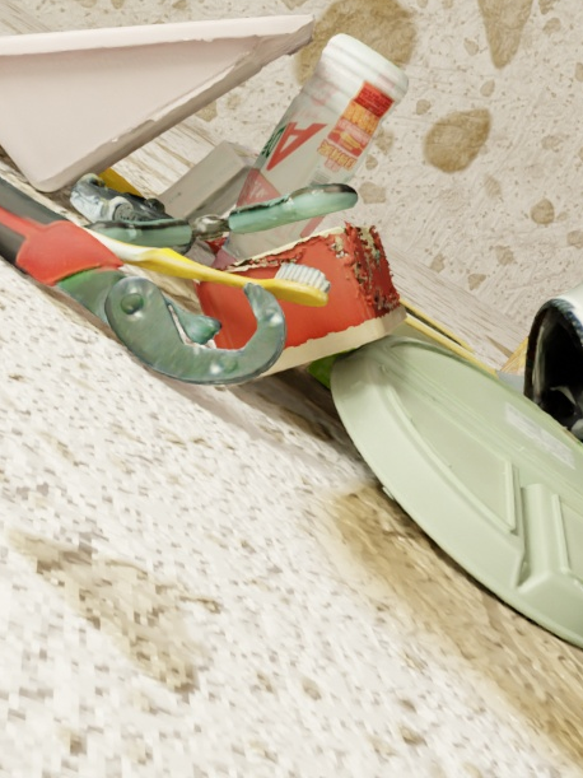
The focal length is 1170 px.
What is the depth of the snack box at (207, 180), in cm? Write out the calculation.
Edge pixels: (175, 217), (253, 151)
Physical size ≈ 8.0 cm
Apparent size = sqrt((253 - 175)^2 + (217 - 151)^2) = 102 px
Depth = focal length * physical size / apparent size = 1170 * 8.0 / 102 = 91.8 cm
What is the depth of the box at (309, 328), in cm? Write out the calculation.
Edge pixels: (213, 339), (390, 273)
Physical size ≈ 10.3 cm
Apparent size = sqrt((390 - 213)^2 + (339 - 273)^2) = 189 px
Depth = focal length * physical size / apparent size = 1170 * 10.3 / 189 = 63.8 cm
